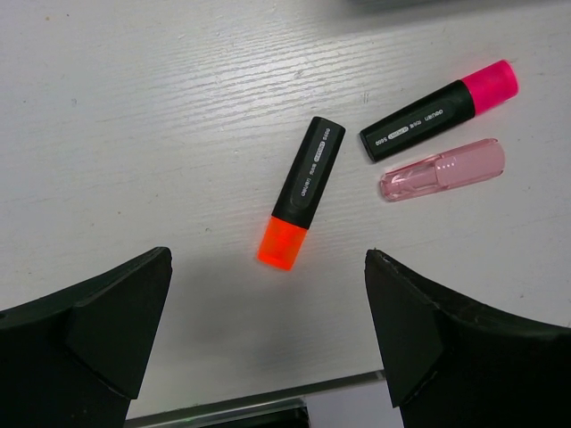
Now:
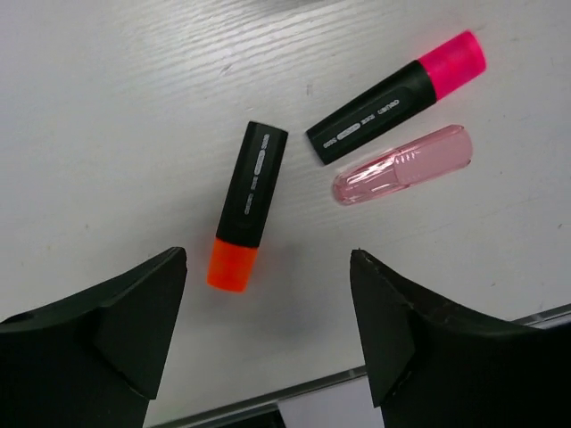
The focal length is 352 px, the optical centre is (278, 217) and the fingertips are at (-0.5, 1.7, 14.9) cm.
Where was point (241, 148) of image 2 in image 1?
[305, 138]
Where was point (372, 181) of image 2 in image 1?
[415, 180]
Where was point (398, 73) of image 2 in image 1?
[443, 89]
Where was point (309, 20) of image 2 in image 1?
[370, 41]
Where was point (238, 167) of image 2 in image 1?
[300, 154]
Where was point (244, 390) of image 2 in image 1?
[273, 381]
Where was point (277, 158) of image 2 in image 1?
[334, 150]
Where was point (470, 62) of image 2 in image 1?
[505, 86]
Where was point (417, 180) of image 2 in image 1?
[455, 184]
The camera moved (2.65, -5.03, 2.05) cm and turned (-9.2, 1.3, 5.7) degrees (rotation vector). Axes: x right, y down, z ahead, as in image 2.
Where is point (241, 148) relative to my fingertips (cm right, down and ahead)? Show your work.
Match in image 1: (305, 138)
Lens distortion: small
Corrected for the turn = (305, 138) rotated by (9.2, -1.3, -5.7) degrees = (287, 74)
Disparity in y = 74 - 148 = -74 px
Pixels from centre = 74 - 217 = -143 px
Depth = (focal length * move down - pixels from centre * move ahead) / disparity = (352 * (-5.03) - (-143) * 2.05) / (-74) = (-1770.56 - (-293.15)) / (-74) = -1477.41 / (-74) = 20.0 cm
Right of the camera = (x - centre x) * depth / focal length = (241 - 278) * 20.0 / 352 = -2.1 cm
Down from the camera = (y - centre y) * depth / focal length = (148 - 217) * 20.0 / 352 = -3.9 cm
Offset = (right, down, depth) - fingertips = (-2.1, -3.9, 20.0) - (-0.5, 1.7, 14.9) = (-1.6, -5.6, 5.1) cm
Would the fingertips close on that exact spot? no
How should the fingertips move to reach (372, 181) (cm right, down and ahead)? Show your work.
Match in image 1: (415, 180)
Lens distortion: small
Corrected for the turn = (415, 180) rotated by (9.2, -1.3, -5.7) degrees = (403, 108)
Disparity in y = 108 - 181 = -73 px
Pixels from centre = 108 - 217 = -109 px
Depth = (focal length * move down - pixels from centre * move ahead) / disparity = (352 * (-5.03) - (-109) * 2.05) / (-73) = (-1770.56 - (-223.45)) / (-73) = -1547.11 / (-73) = 21.2 cm
Right of the camera = (x - centre x) * depth / focal length = (372 - 278) * 21.2 / 352 = 5.7 cm
Down from the camera = (y - centre y) * depth / focal length = (181 - 217) * 21.2 / 352 = -2.2 cm
Offset = (right, down, depth) - fingertips = (5.7, -2.2, 21.2) - (-0.5, 1.7, 14.9) = (6.2, -3.9, 6.3) cm
Would the fingertips close on that exact spot? no
